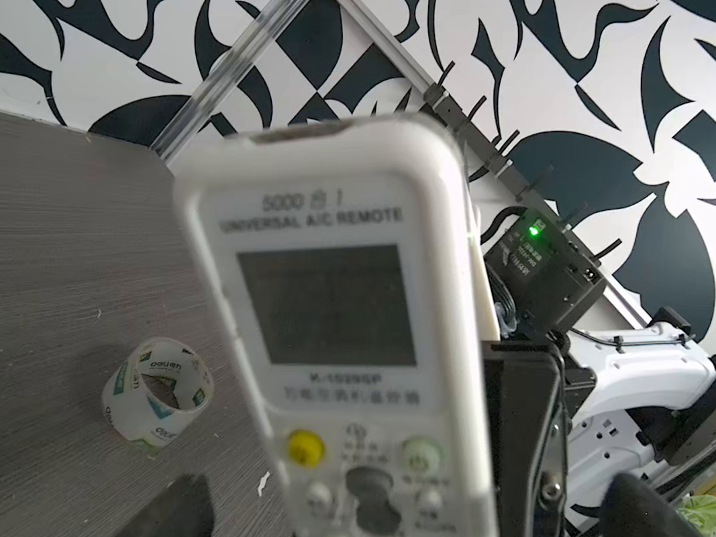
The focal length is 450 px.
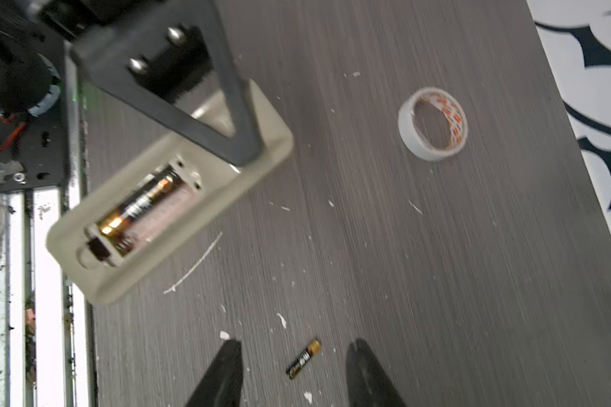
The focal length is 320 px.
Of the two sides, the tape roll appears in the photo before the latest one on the left.
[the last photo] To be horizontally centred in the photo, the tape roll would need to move left.
